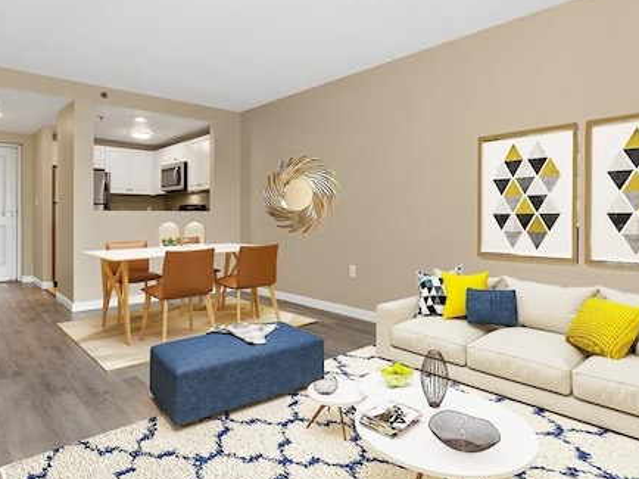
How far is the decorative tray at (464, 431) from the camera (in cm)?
168.1
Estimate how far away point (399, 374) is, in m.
2.148
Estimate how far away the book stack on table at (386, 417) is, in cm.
179.7
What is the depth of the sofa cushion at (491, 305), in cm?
303.7
